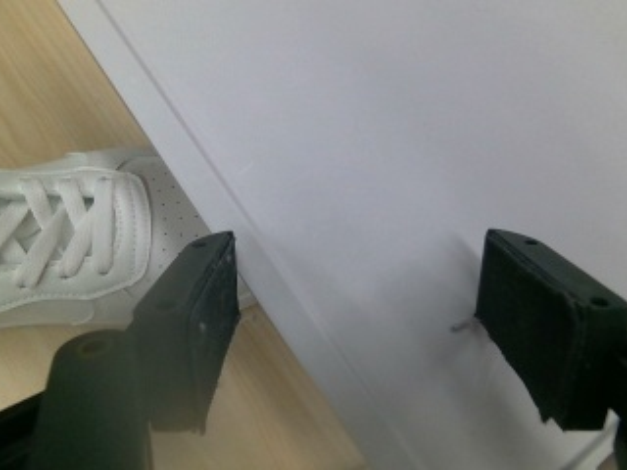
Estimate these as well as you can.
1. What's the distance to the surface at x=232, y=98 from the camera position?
11.9 centimeters
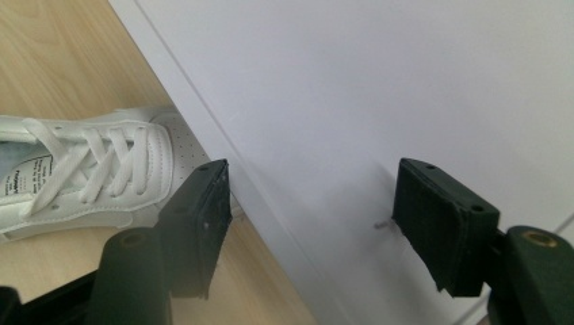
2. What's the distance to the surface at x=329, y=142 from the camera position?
11.5 centimeters
